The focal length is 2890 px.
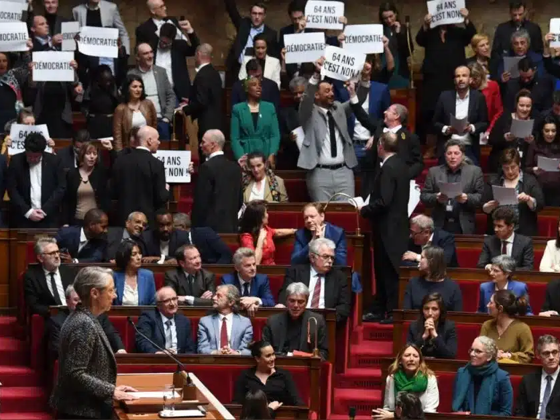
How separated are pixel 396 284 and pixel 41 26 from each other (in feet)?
17.5

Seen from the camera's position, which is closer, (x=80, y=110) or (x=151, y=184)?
(x=151, y=184)

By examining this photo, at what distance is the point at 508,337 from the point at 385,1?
521 inches

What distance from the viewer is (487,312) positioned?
17.1 metres

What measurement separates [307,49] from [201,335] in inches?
261

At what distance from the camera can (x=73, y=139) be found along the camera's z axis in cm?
2105

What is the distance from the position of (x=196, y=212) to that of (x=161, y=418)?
9.80 m

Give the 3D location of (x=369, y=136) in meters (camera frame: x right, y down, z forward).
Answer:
(0.67, -0.56, 21.85)

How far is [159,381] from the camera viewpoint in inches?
427

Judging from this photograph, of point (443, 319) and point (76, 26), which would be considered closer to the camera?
point (443, 319)

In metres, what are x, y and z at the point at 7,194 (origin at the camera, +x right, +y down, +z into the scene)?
(-1.89, -0.11, 20.08)

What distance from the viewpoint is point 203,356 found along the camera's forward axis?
1547cm

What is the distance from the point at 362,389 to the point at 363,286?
2368 mm

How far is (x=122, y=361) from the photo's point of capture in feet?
49.7

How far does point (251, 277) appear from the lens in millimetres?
17343

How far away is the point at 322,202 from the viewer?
19519mm

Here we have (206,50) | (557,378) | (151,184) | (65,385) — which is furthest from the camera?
(206,50)

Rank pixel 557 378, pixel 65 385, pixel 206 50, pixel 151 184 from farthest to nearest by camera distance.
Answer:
pixel 206 50 → pixel 151 184 → pixel 557 378 → pixel 65 385

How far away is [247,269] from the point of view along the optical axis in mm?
17233

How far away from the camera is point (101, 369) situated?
32.6ft

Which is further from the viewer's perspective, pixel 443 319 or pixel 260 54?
pixel 260 54

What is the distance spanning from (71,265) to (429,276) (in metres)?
2.21

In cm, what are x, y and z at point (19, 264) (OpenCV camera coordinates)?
(-169, 36, 1875)
